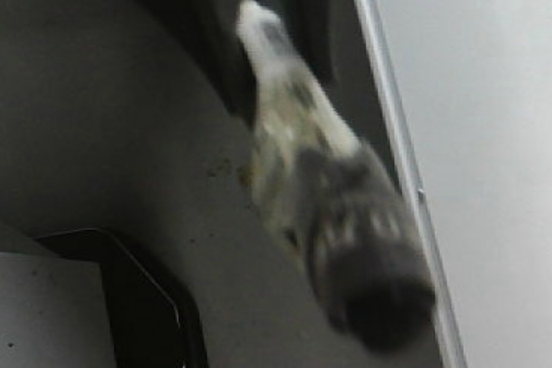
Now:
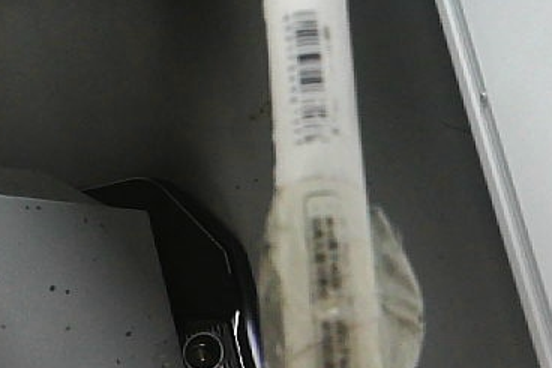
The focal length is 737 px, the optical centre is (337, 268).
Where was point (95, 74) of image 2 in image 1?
[56, 122]
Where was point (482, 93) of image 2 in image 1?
[419, 190]
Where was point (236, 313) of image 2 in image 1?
out of view
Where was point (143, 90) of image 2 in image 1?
[103, 141]
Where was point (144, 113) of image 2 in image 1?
[103, 163]
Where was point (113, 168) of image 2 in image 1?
[67, 216]
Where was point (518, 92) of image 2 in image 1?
[452, 191]
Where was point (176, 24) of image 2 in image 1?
[140, 79]
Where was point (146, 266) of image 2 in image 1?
[93, 319]
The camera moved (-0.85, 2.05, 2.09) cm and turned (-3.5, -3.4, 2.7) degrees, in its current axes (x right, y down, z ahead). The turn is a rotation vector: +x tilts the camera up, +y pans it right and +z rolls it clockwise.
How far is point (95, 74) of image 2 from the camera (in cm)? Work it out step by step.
In image 1: (56, 122)
Lens distortion: small
With the camera's turn undone = (56, 122) rotated by (3.5, 3.4, -2.7) degrees = (94, 91)
Parallax in y = 91 - 74 = 17 px
Pixels from centre = 91 - 268 = -177 px
Depth = (focal length * move down - pixels from centre * move ahead) / parallax = (737 * 2.05 - (-177) * 2.09) / 17 = (1510.85 - (-369.93)) / 17 = 1880.78 / 17 = 110.6 cm
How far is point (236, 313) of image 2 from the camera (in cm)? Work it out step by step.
In image 1: out of view, so can't triangulate
Depth by eye ~ 97.1 cm
